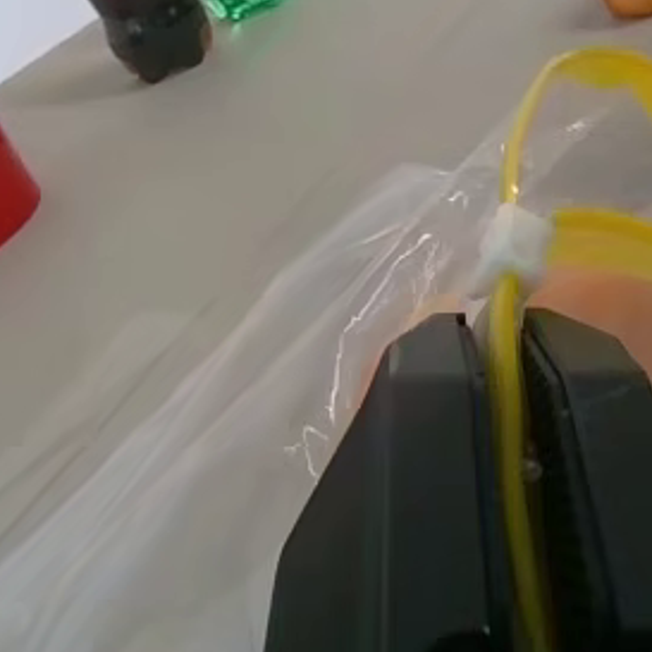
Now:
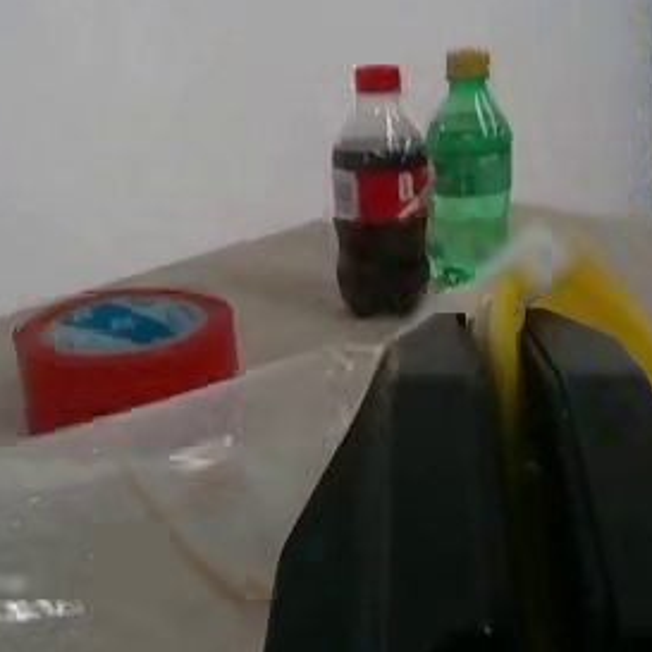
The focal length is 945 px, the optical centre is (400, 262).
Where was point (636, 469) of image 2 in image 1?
on the gripper
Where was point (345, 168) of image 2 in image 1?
out of view
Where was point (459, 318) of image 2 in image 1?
on the gripper
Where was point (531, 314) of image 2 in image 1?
on the gripper
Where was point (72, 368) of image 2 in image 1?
out of view
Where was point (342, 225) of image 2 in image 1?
out of view
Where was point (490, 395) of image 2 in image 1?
on the gripper
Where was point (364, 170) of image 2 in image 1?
out of view
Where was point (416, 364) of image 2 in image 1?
on the gripper
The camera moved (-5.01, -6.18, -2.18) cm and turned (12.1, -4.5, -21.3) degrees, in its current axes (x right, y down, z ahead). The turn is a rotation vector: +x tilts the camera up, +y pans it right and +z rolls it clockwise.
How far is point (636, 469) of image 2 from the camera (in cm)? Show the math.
Match in image 1: it moves with the camera, so can't triangulate
Depth by eye ≈ 6.7 cm
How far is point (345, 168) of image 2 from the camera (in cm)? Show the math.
Match in image 1: out of view, so can't triangulate
Depth by eye ≈ 57.1 cm
